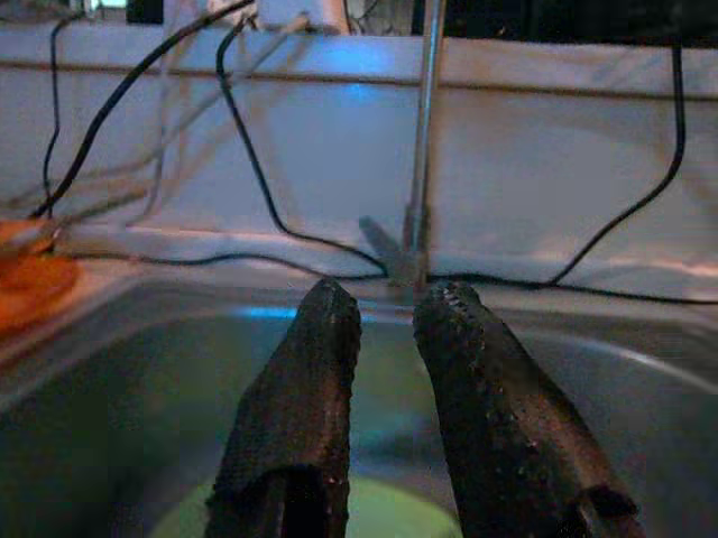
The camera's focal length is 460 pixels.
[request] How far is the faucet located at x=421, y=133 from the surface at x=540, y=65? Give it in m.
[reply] around 0.119 metres
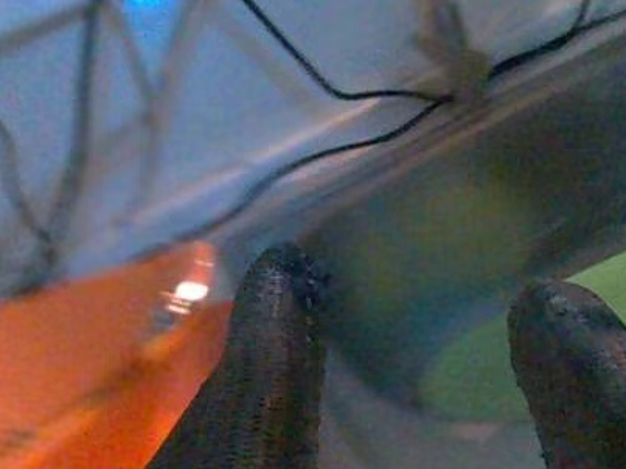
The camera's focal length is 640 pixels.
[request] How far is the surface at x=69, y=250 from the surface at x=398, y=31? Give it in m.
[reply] around 0.329 metres
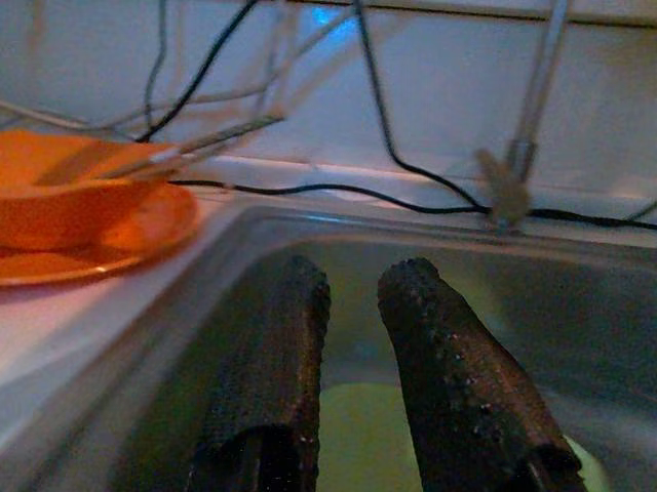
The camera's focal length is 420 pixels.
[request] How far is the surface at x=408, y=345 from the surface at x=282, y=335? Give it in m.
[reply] around 0.026 metres
